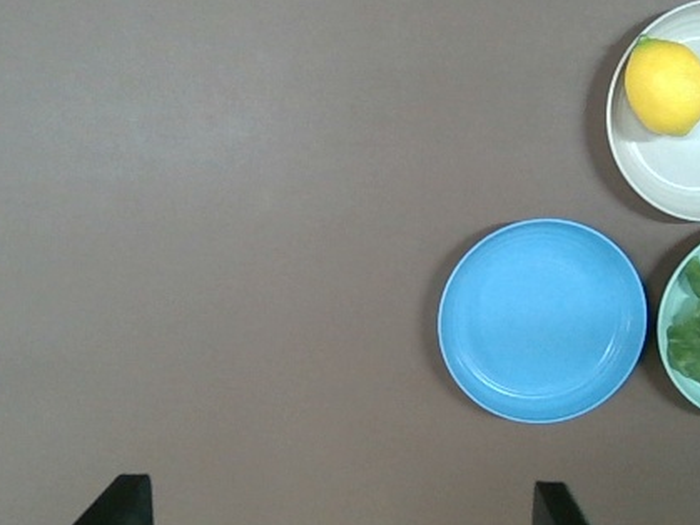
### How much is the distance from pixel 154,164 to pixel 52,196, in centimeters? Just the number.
10.4

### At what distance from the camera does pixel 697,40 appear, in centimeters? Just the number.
57.4

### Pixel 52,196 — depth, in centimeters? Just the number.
63.5

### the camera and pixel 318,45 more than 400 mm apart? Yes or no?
yes

